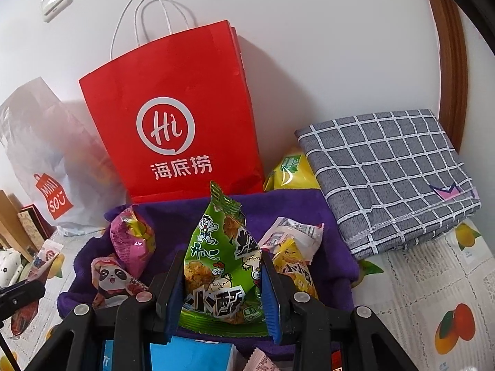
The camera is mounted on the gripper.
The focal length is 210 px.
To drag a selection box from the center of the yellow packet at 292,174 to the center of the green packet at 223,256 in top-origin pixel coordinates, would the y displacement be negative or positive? positive
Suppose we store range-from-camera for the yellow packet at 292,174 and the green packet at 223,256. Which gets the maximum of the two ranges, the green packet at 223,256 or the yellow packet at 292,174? the yellow packet
